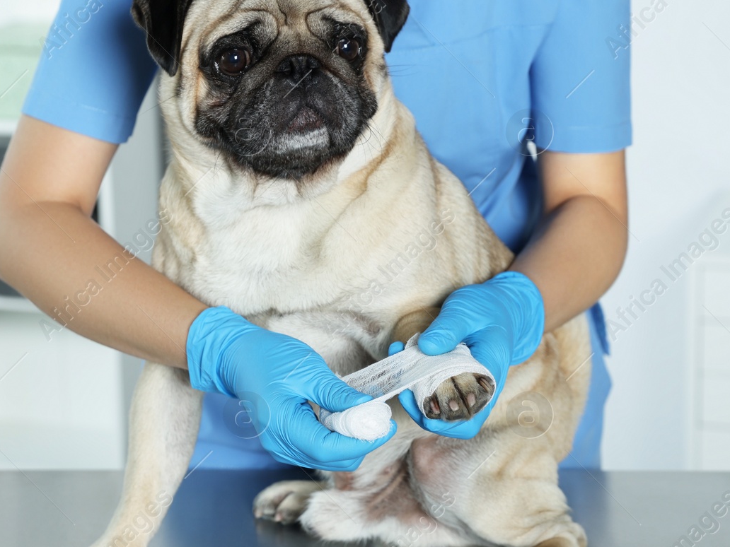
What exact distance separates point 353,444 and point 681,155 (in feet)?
8.41

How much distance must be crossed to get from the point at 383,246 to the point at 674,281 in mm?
2319

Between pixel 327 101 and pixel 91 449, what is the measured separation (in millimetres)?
2672

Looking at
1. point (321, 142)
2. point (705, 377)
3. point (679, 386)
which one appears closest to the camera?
point (321, 142)

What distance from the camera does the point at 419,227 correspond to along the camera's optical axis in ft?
4.89

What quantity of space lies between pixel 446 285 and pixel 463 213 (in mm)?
187

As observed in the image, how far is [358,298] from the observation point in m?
1.45

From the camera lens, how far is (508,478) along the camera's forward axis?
1502mm

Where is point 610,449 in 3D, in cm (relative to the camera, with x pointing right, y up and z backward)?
(91, -66, -366)

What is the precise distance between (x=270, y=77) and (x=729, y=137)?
2437 millimetres

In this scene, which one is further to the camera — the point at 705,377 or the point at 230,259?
the point at 705,377

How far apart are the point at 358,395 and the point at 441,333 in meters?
0.15

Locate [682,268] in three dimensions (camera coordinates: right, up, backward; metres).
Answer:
(1.08, 0.02, -3.34)

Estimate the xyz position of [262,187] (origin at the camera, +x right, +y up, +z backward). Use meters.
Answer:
(-0.15, 0.13, -1.49)

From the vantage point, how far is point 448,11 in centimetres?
170

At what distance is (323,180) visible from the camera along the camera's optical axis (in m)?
1.49

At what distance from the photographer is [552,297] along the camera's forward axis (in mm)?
1592

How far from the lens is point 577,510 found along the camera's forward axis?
1.65 m

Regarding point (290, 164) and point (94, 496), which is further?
point (94, 496)

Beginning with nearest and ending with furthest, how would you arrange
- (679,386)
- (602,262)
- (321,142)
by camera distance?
(321,142), (602,262), (679,386)

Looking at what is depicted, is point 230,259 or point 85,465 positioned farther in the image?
point 85,465

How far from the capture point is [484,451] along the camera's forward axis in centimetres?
150

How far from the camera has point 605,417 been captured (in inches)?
147
